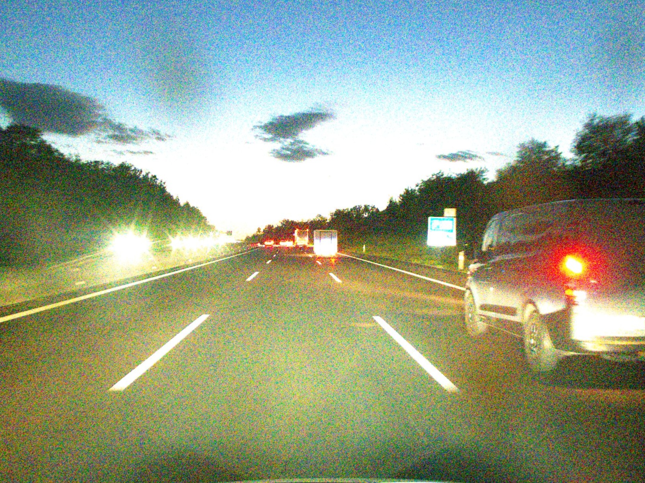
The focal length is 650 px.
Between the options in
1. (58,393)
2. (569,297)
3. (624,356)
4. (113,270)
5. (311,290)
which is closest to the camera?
(624,356)

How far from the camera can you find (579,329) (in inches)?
275

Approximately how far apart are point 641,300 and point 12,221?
7011 cm

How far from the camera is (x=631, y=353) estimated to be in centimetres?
587

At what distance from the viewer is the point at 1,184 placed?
213 ft

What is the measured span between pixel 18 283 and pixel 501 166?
4311 centimetres

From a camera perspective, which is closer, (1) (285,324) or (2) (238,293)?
(1) (285,324)

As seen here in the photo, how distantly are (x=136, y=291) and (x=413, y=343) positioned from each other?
428 inches

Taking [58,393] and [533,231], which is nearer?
[58,393]

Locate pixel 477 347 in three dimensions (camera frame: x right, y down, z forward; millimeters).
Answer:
(2279, 1479, 9598)

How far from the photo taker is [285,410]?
5858 millimetres

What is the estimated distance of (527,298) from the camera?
8.24 m

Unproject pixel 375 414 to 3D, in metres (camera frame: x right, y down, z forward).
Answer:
(0.48, 1.47, 5.82)

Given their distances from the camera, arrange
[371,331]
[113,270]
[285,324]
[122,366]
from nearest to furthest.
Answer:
[122,366] < [371,331] < [285,324] < [113,270]

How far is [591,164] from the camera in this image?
48.4 meters

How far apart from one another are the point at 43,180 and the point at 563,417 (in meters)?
81.1

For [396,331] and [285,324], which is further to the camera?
[285,324]

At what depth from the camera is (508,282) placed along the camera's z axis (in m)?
9.08

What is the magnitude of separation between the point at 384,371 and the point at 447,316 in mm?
5940

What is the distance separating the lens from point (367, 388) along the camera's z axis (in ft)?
22.4

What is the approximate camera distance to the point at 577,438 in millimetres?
5290

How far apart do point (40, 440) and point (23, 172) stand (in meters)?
81.0

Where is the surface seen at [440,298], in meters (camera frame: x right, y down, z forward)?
(3.17, 1.45, 17.54)
